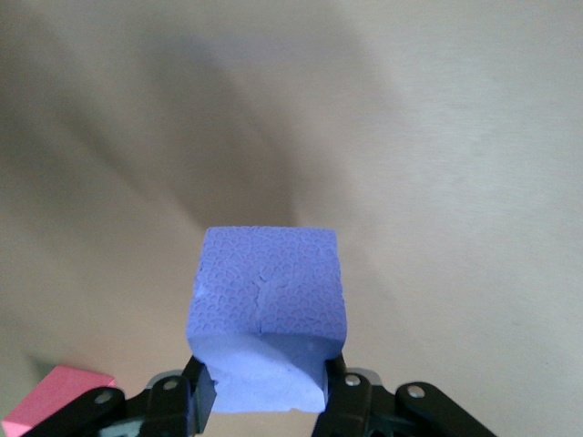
Prompt: In this photo, with respect to the purple block at [266, 323], does the pink block at [66, 382] appear left or right?
Response: left

Prompt: Does the purple block at [266, 323] exceed the width that fits between gripper fingers opened to 30 mm? True or false?
Response: true

Prompt: does moving the pink block at [66, 382] to the purple block at [266, 323] mean bringing it closer to the camera or farther from the camera?
Response: closer

